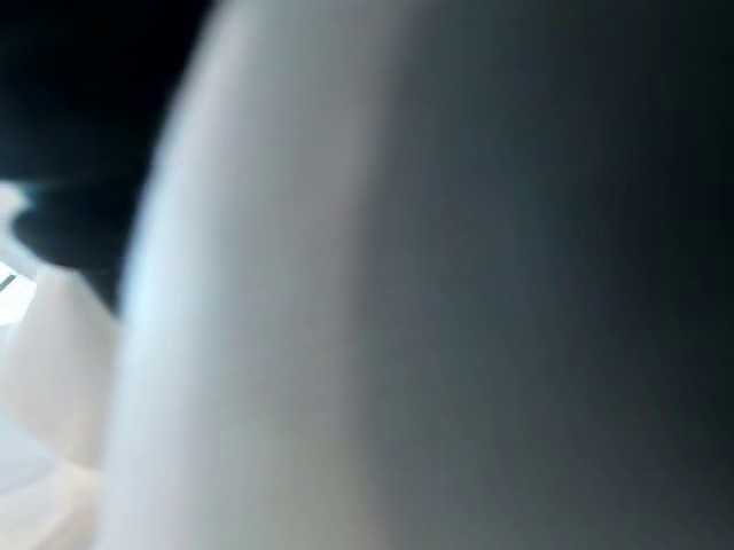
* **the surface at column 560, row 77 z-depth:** 7 centimetres
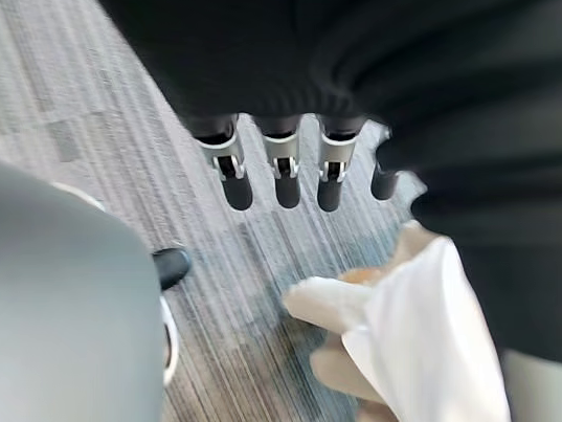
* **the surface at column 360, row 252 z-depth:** 63 centimetres
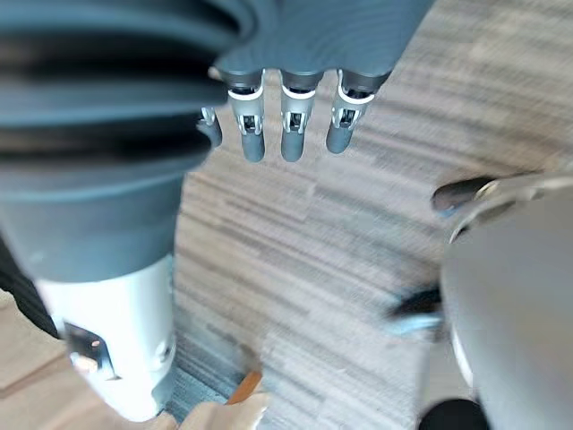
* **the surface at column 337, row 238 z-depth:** 63 centimetres
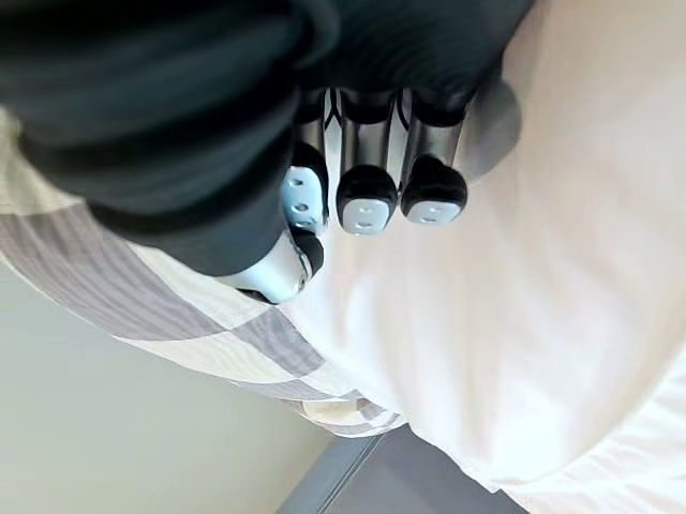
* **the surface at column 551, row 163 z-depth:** 11 centimetres
